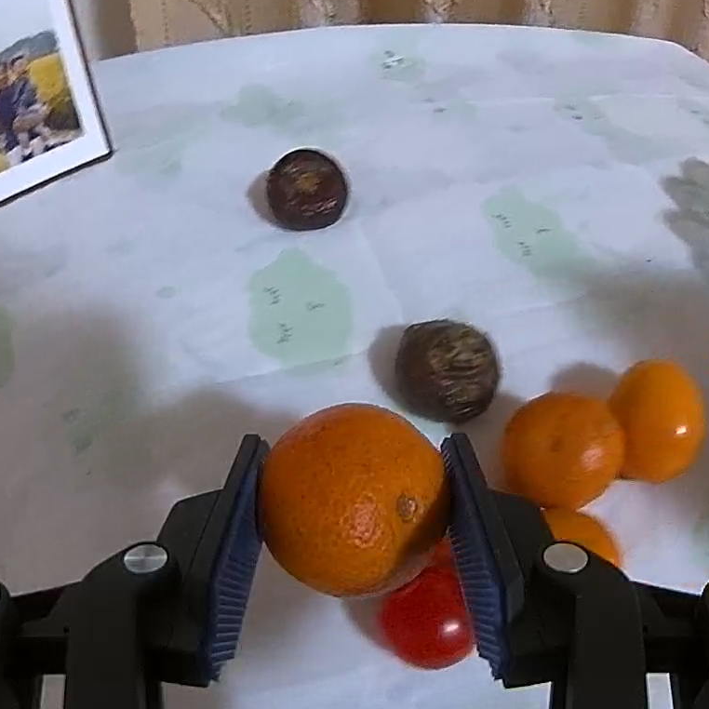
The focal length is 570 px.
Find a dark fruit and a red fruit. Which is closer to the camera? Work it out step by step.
Dark fruit: pixel (446, 363), depth ≈ 19.2 cm
Red fruit: pixel (425, 619), depth ≈ 12.9 cm
Compare the depths: 12.9 < 19.2
Closer to the camera: red fruit
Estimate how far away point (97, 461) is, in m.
0.182
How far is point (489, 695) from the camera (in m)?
0.131
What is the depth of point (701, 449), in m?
0.186
